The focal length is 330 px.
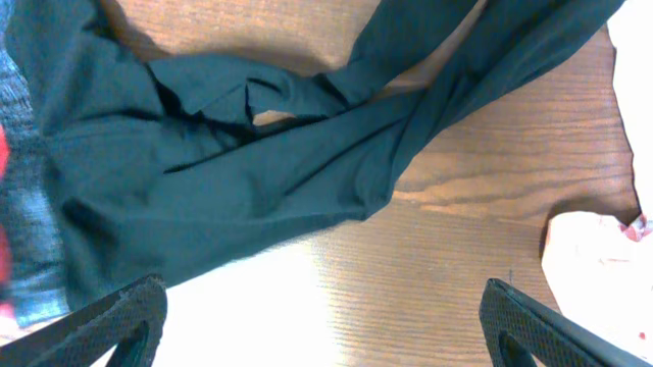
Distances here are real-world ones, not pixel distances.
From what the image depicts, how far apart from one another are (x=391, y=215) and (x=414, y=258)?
47 millimetres

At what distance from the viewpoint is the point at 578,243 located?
29.4 centimetres

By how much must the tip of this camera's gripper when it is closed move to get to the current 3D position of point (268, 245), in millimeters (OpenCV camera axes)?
(-51, 24, 214)

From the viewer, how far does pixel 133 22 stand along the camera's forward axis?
304 millimetres

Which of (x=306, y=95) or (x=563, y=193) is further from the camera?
(x=563, y=193)

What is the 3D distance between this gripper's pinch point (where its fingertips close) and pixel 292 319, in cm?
23.8

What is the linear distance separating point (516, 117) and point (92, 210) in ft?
1.34

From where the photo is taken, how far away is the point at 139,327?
84mm

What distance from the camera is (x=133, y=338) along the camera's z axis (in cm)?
8.3

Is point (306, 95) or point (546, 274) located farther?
point (546, 274)

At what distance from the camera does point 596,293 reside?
289 millimetres

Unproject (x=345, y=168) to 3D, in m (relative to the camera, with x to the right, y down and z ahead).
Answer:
(0.021, -0.012, 0.312)

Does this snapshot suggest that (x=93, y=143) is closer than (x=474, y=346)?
Yes

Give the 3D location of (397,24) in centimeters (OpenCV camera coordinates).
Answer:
(6.8, -14.5, 30.4)

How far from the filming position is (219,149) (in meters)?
0.30

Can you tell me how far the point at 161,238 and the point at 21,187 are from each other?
128 mm

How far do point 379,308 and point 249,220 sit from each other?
148mm

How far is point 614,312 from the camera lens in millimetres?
298

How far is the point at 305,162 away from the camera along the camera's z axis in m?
0.31

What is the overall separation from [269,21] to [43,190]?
25.4 cm

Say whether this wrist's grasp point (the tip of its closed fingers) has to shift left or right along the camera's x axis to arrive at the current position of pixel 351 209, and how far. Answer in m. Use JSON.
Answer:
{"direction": "right", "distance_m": 0.027}

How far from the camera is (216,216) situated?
30.4cm

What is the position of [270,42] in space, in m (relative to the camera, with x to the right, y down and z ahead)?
(-0.049, -0.131, 0.310)

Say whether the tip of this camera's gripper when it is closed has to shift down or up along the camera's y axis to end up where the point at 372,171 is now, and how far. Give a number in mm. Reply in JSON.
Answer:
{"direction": "up", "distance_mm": 44}

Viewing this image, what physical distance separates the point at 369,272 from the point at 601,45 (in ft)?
1.05
